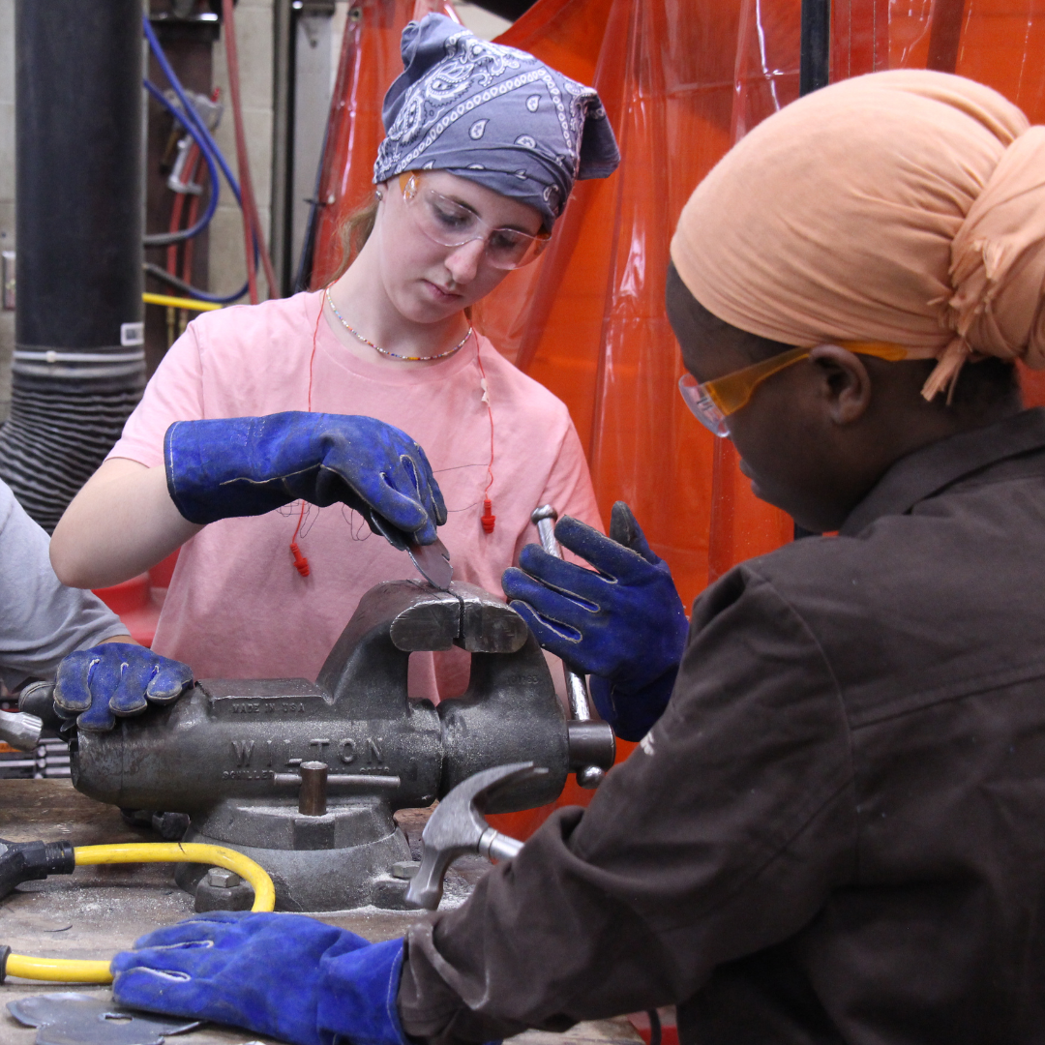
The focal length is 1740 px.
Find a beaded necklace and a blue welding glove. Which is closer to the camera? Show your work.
Beaded necklace: at (384, 349), depth ≈ 168.6 cm
Blue welding glove: at (303, 471), depth ≈ 142.2 cm
Compare the depths: 142.2 < 168.6
Answer: blue welding glove
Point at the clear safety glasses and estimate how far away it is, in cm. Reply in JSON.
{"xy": [752, 376], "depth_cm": 107.9}
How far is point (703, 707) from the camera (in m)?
1.012
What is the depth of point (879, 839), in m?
0.987
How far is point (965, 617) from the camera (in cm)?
99.2
